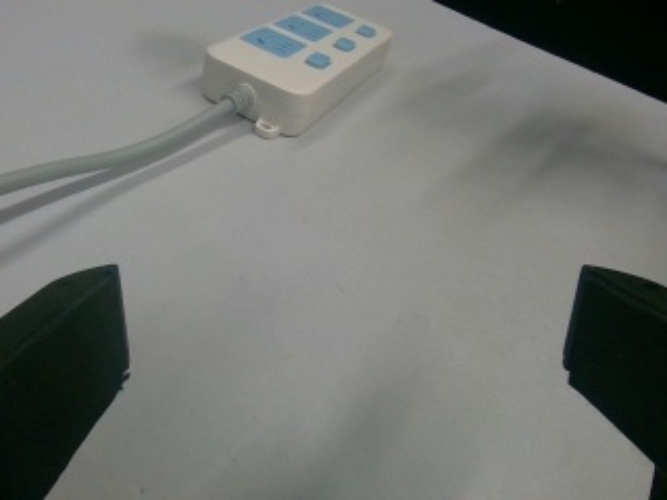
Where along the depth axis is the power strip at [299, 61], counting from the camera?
~277 millimetres
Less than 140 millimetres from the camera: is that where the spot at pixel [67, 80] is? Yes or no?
no
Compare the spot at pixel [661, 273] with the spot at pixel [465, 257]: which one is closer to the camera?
the spot at pixel [465, 257]
